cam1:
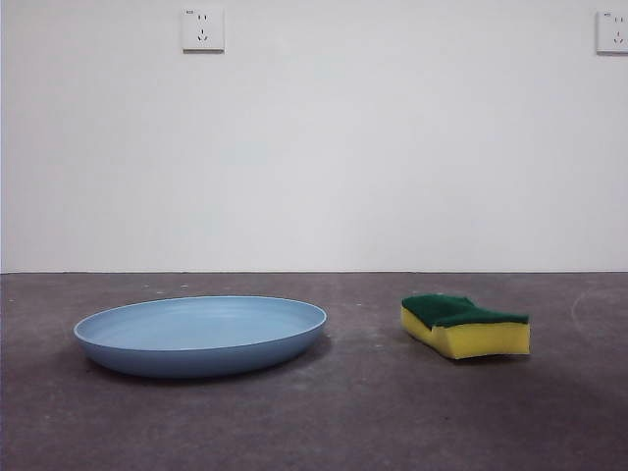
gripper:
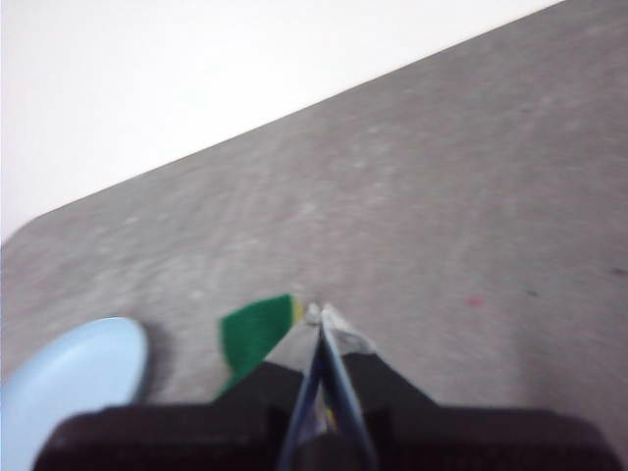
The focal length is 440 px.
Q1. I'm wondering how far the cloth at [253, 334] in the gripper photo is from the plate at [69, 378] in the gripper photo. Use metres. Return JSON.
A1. {"answer_m": 0.234}

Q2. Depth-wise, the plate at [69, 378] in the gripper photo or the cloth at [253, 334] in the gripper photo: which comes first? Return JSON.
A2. {"answer": "cloth"}

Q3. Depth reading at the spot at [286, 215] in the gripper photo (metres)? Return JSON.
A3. {"answer_m": 0.518}

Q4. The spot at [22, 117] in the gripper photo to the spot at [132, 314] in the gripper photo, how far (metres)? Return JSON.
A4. {"answer_m": 0.592}

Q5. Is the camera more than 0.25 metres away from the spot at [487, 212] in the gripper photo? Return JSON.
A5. {"answer": true}

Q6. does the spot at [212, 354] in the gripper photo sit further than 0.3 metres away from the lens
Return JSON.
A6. {"answer": true}

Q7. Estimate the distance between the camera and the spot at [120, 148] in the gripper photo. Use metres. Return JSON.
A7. {"answer_m": 0.879}

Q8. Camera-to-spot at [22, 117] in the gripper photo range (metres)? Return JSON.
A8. {"answer_m": 0.851}

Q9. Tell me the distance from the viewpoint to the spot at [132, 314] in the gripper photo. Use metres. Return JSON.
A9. {"answer_m": 0.500}

